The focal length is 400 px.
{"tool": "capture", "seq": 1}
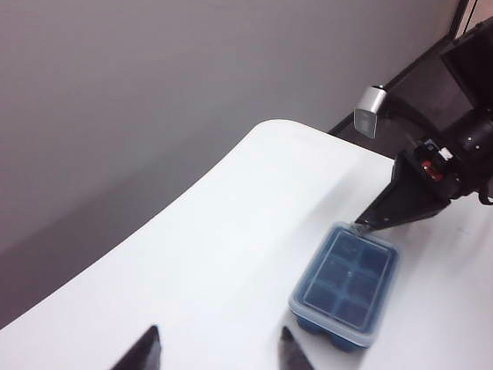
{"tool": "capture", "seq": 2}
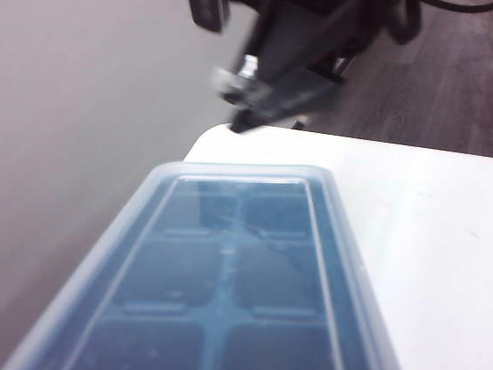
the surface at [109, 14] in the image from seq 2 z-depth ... 0.768 m
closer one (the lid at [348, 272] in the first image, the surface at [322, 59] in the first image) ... the lid at [348, 272] in the first image
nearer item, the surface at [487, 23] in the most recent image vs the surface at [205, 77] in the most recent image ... the surface at [205, 77] in the most recent image
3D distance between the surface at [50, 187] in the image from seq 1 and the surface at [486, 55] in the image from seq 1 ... 0.678 m
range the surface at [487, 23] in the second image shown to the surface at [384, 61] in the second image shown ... 0.856 m
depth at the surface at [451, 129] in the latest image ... 1.743 m
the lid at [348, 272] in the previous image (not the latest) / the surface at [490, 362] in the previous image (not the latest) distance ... 0.131 m
